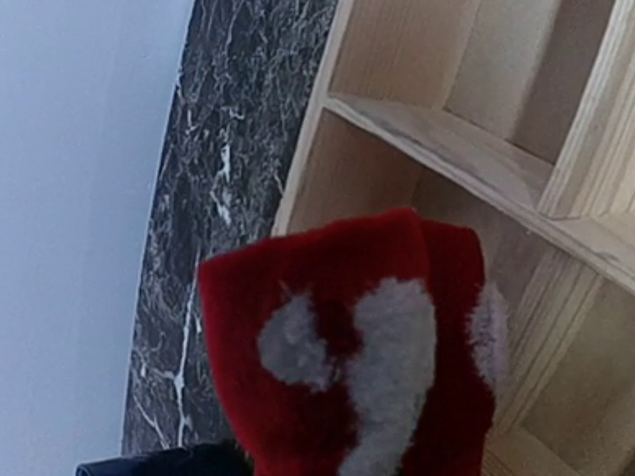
If I'm looking through this camera, how far away is pixel (114, 378)? No need to be exact. Spell it out.
forty-eight centimetres
If I'm looking through this camera, how far away is pixel (557, 123)? No need to be exact. Spell it out.
fifteen centimetres
If I'm looking through this camera, how far away is pixel (53, 320)? No need to be exact. Spell it out.
forty-two centimetres
If I'm looking through this camera, how far away is pixel (348, 284)? No need to be exact. Spell it out.
eight centimetres
If I'm looking through this camera, how far away is pixel (283, 452)? No need to be exact. Spell it out.
eight centimetres
If I'm looking through this camera, how far away is pixel (337, 145)? No need to be exact. Spell it out.
sixteen centimetres
Find the distance between pixel (491, 173) and the camera. No need to be exact. Spell it out.
twelve centimetres
how far away is pixel (53, 320) from pixel (491, 173)
No need to be exact. Spell it out.
forty centimetres
